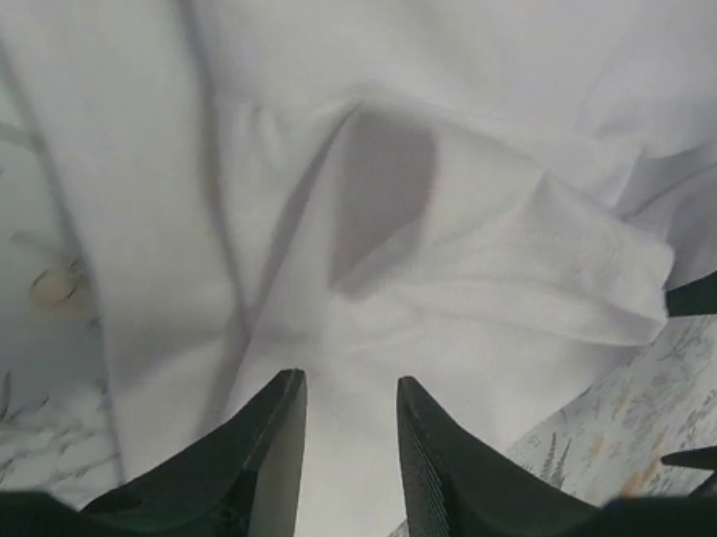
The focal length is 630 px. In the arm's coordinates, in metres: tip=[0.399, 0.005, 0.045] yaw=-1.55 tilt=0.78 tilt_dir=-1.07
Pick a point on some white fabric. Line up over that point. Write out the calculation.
White fabric: pixel (440, 96)
Going straight down, the gripper lands at: (276, 335)
Offset right in the picture ≈ 0.061 m
Offset up in the picture ≈ 0.052 m
Picture right, in the arm's axes = (cos(yaw), sin(yaw)) = (cos(-1.55), sin(-1.55)) = (0.021, -1.000)
Picture up, in the arm's axes = (-sin(yaw), cos(yaw)) = (1.000, 0.021)
Move = offset right * picture right + offset up * picture up = 0.061 * (0.021, -1.000) + 0.052 * (1.000, 0.021) = (0.053, -0.060) m
Goal = tip + move = (0.399, 0.005) + (0.053, -0.060) = (0.452, -0.055) m
Distance to move = sqrt(0.053^2 + (-0.060)^2) = 0.080 m
Lined up to begin with (within 0.02 m)? 0.080 >= 0.02, so no
